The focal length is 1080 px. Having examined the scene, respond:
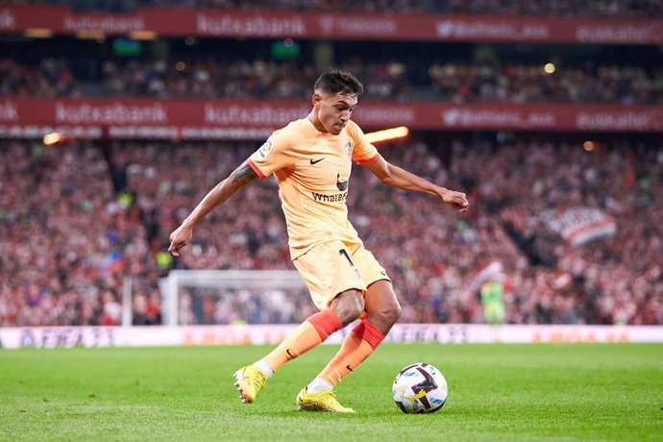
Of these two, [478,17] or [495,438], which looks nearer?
[495,438]

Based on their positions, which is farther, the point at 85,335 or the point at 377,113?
the point at 377,113

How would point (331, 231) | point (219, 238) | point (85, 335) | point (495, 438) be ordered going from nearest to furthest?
1. point (495, 438)
2. point (331, 231)
3. point (85, 335)
4. point (219, 238)

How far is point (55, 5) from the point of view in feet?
119

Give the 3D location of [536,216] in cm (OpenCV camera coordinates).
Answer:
(679, -14, 3566)

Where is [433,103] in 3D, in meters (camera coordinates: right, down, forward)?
(3.72, -4.27, 39.12)

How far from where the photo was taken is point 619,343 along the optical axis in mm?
27453

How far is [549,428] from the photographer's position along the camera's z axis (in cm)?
725

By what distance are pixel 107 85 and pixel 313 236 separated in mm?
30581

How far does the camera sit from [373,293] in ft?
28.1

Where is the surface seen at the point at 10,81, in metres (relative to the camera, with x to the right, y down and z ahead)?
(-10.85, -4.72, 36.38)

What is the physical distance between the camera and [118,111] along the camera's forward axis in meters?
36.4

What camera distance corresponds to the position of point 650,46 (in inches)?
1646

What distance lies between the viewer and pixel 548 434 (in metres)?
6.83

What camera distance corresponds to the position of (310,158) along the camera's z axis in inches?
332

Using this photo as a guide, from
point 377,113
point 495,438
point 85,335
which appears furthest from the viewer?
point 377,113

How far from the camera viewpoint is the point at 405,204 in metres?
35.7

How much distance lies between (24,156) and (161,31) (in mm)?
6355

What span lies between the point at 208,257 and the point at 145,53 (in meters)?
10.8

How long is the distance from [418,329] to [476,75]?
1482 centimetres

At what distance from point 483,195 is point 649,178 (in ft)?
21.5

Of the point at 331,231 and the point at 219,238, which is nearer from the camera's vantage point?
the point at 331,231

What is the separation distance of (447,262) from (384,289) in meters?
24.4
